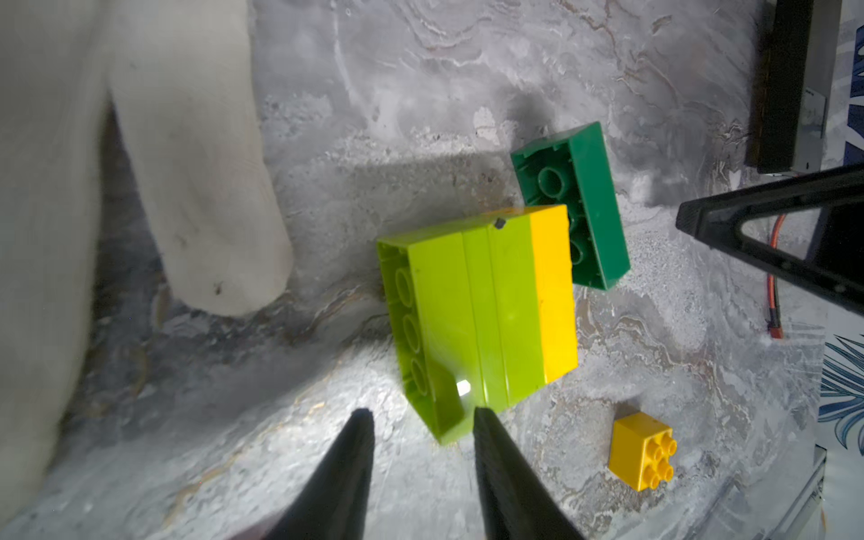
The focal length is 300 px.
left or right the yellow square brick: right
